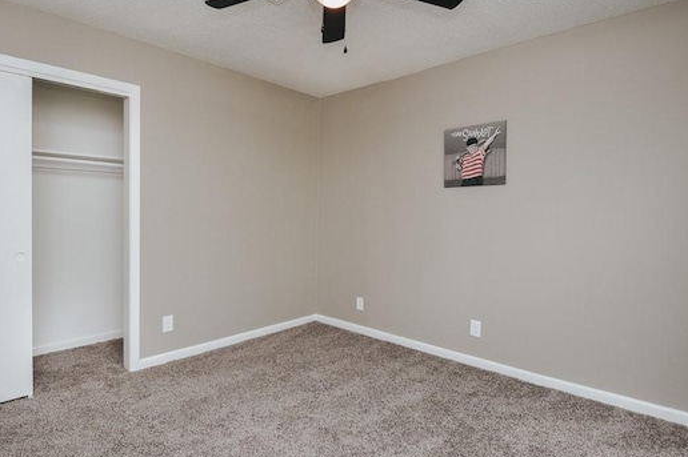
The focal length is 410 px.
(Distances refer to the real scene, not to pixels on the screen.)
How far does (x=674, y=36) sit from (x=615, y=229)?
119 cm

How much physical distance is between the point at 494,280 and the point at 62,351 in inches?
143

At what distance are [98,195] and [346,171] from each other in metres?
2.39

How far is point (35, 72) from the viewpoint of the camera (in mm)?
2507

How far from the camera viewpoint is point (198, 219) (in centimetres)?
344

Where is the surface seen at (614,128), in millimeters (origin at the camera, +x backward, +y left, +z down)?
(-2752, -1730, -646)

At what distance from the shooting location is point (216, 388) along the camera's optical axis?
2805 mm

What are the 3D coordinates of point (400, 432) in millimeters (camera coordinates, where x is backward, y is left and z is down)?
(-2357, -315, 1157)

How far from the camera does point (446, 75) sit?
138 inches

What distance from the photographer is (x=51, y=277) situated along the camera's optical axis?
3320 millimetres

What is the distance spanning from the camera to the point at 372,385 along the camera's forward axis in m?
2.96

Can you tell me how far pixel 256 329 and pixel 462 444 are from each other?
2.26 meters

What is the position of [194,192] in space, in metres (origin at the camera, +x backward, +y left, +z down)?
(-3.41, 1.29, -0.31)

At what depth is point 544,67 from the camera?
300 centimetres

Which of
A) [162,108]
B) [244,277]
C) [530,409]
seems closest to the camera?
[530,409]

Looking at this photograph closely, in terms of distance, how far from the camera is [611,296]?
279 centimetres

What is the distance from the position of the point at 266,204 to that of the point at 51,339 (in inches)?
86.4

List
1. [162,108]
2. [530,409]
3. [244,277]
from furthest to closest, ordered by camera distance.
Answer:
[244,277]
[162,108]
[530,409]

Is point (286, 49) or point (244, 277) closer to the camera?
point (286, 49)

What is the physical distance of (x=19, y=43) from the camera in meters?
2.45

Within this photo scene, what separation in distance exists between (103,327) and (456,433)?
3.17 meters

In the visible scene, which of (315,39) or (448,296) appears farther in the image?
(448,296)
